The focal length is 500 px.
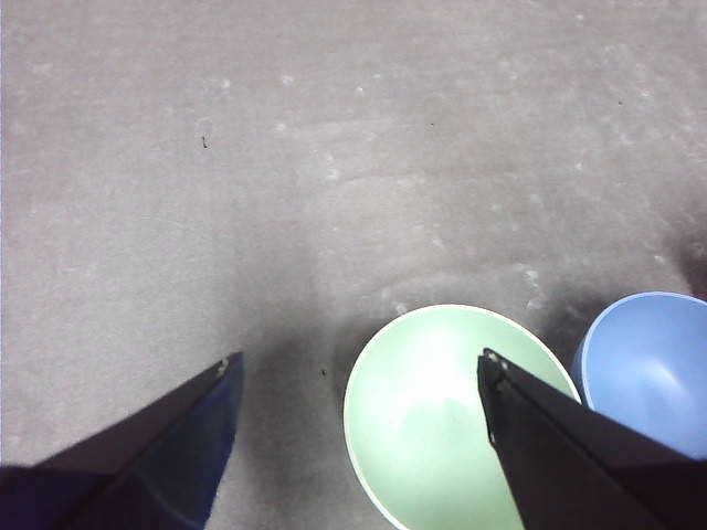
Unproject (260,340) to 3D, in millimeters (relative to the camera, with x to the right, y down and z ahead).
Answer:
(-82, 60, 402)

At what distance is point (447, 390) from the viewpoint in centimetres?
38.0

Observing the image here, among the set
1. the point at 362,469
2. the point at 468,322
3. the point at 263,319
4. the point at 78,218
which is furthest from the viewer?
the point at 78,218

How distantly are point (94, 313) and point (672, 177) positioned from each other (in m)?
0.568

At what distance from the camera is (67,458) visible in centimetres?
8.1

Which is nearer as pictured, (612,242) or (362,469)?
(362,469)

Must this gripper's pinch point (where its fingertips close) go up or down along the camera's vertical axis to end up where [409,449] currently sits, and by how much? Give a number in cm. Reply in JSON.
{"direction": "down", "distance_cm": 10.2}

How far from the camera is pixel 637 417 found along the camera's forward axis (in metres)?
0.383

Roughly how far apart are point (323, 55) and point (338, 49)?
0.023 meters

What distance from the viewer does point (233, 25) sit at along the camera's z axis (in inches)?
24.08

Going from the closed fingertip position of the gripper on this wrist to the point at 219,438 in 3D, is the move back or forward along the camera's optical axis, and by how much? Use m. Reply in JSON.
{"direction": "back", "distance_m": 0.020}

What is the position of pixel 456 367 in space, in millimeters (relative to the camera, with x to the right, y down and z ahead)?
(71, 76, 378)

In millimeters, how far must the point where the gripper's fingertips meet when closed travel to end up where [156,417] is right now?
54

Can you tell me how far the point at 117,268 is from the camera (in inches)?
16.78

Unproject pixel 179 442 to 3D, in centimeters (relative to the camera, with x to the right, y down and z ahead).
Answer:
(-3.4, 3.3, 9.4)

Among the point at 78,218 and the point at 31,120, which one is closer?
the point at 78,218

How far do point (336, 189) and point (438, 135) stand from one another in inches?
5.28

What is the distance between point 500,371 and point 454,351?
0.262 metres

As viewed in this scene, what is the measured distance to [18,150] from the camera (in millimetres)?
487

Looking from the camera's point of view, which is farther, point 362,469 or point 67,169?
point 67,169

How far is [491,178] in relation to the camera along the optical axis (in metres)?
0.511

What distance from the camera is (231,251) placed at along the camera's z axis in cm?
44.4

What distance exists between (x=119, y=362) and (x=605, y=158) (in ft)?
1.658

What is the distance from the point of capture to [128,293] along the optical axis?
415mm

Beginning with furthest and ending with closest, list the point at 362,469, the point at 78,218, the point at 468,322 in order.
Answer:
1. the point at 78,218
2. the point at 468,322
3. the point at 362,469

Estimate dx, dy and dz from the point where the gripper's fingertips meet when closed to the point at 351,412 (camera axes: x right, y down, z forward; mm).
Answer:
(-6, 64, 178)

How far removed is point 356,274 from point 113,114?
1.021 ft
